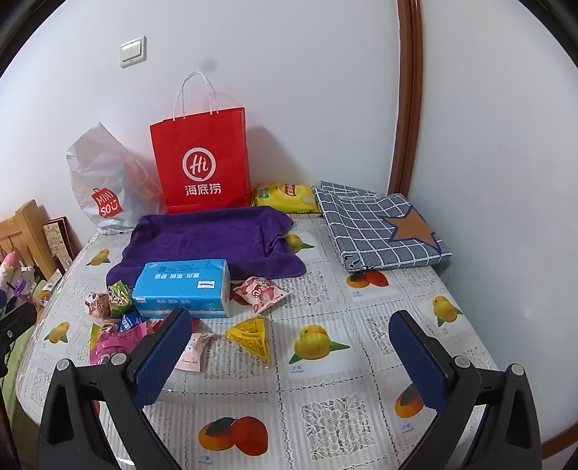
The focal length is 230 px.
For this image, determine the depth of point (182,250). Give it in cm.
46.8 centimetres
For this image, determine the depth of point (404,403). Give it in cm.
20.5 centimetres
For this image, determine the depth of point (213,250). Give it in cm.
46.9 centimetres
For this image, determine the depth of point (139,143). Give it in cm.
54.3 centimetres
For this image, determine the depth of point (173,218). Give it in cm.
53.5 centimetres
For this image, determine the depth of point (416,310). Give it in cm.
33.5 centimetres
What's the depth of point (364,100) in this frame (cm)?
56.6 centimetres
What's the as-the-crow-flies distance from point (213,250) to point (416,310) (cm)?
40.9 centimetres
